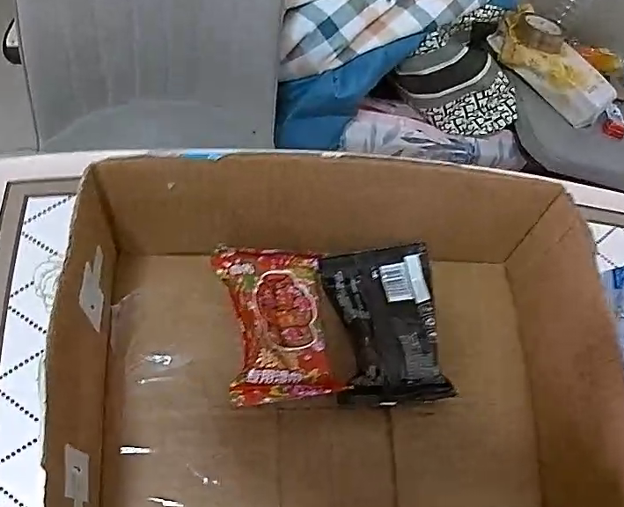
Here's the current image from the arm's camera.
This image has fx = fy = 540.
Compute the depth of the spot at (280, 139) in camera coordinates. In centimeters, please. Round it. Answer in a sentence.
The camera is separated from the spot at (280, 139) by 95 cm.
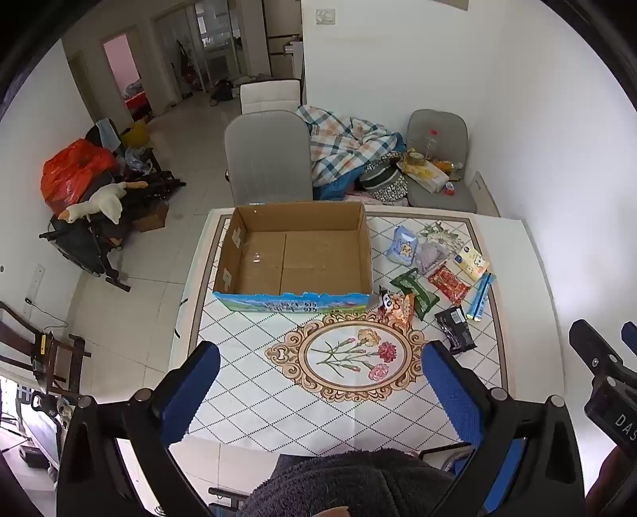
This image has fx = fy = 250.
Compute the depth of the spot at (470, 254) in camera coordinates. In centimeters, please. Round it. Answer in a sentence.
The camera is separated from the spot at (470, 254) by 57 cm.
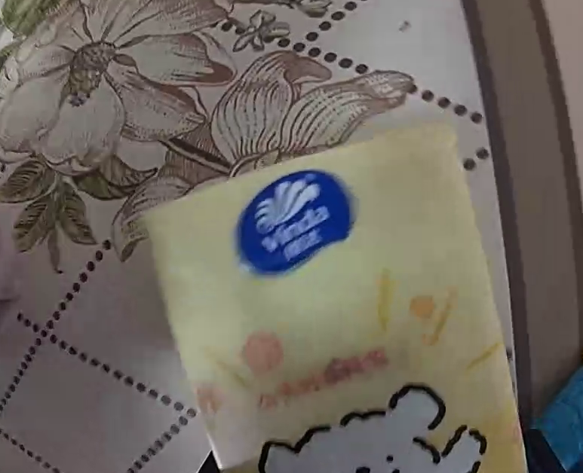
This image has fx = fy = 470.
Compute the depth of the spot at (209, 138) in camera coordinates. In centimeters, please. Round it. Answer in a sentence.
The camera is separated from the spot at (209, 138) by 12 cm.
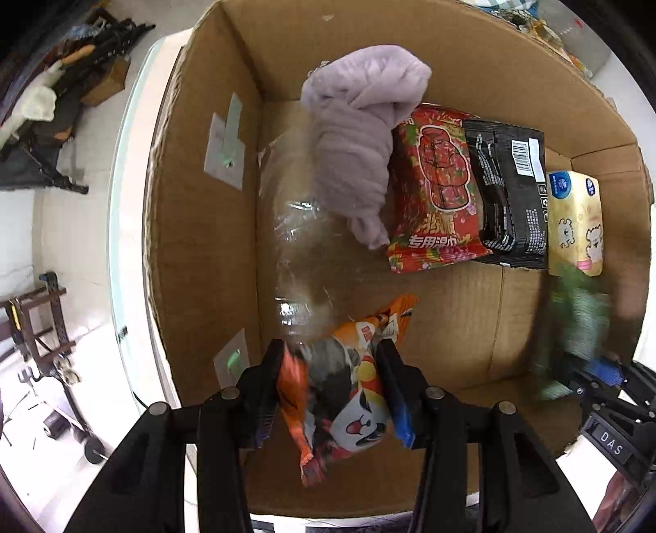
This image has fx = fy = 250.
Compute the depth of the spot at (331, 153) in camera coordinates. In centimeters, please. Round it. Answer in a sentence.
The camera is separated from the spot at (331, 153) by 11 cm.
